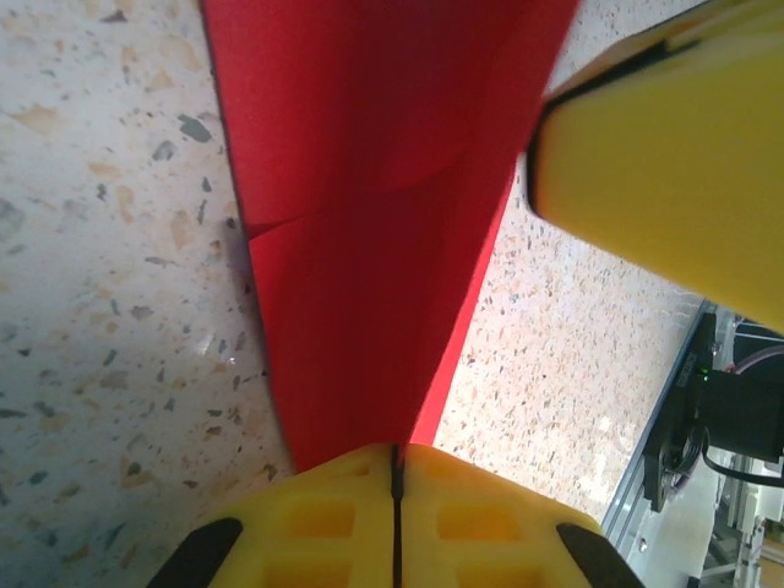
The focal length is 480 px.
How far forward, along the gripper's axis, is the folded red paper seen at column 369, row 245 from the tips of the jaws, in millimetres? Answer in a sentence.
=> In the pointing direction, the distance still to close between the jaws and the folded red paper seen at column 369, row 245 is 19 millimetres.
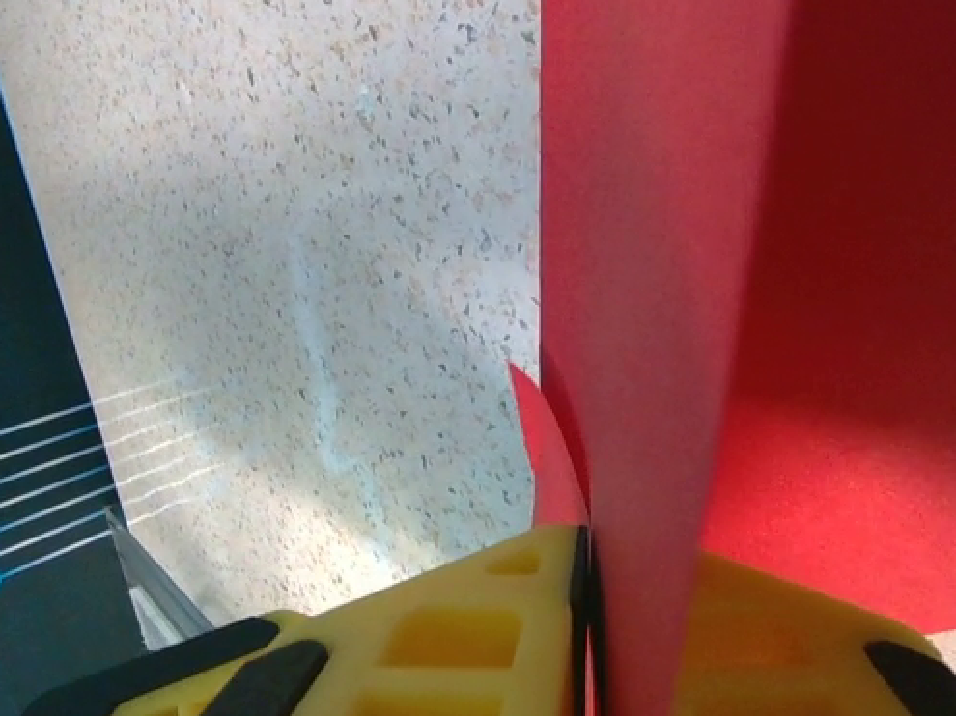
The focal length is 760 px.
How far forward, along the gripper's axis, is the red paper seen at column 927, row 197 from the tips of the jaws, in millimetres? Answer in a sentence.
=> In the pointing direction, the distance still to close between the jaws and the red paper seen at column 927, row 197 is 10 millimetres.
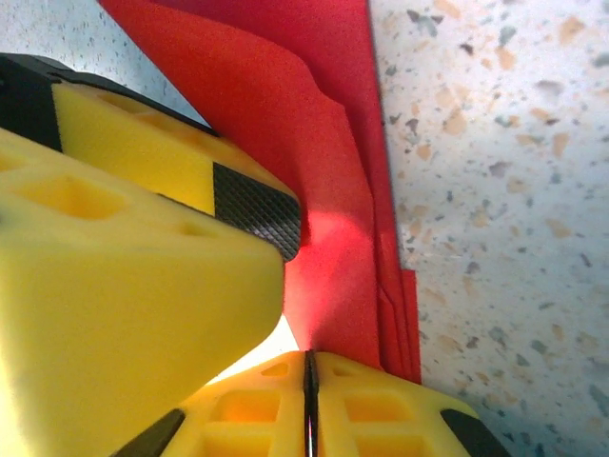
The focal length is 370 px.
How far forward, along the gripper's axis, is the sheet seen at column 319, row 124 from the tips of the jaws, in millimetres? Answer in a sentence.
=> In the pointing direction, the distance still to close between the jaws and the sheet seen at column 319, row 124 is 10 millimetres.
